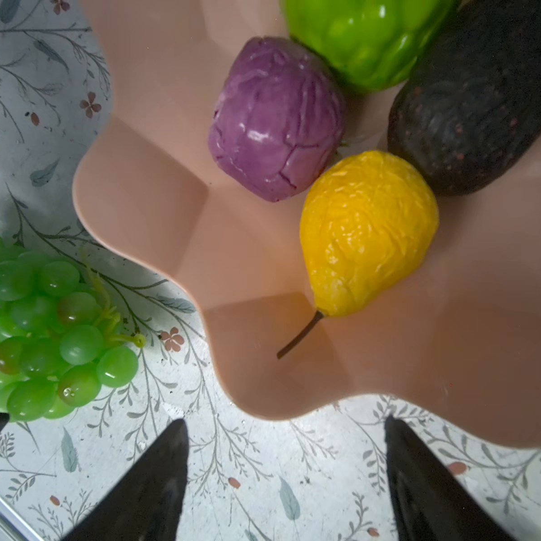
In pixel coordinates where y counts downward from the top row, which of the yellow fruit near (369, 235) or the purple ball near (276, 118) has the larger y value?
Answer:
The yellow fruit.
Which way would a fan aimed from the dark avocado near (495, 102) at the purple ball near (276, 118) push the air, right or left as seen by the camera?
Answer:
Left.
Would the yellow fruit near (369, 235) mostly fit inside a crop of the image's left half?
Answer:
No.
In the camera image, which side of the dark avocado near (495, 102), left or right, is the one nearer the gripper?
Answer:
Left.
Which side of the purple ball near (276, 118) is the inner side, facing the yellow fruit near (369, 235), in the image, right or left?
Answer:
Right.
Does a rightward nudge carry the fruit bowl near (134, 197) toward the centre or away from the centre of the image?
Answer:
Toward the centre.
